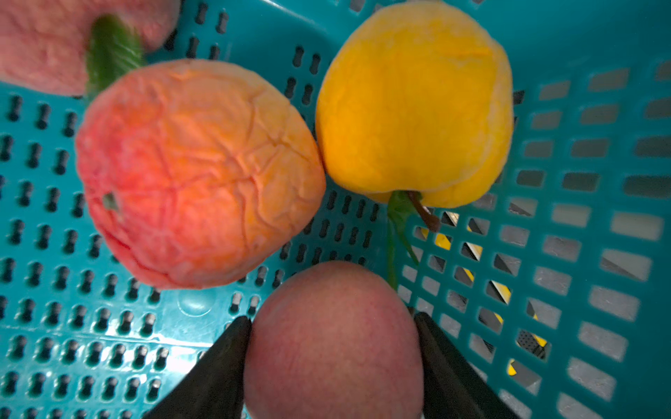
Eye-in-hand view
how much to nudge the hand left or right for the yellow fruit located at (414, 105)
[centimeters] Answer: right: 2.3
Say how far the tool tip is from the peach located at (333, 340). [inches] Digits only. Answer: 1.1
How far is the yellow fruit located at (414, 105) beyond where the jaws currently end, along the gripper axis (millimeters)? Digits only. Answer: 9
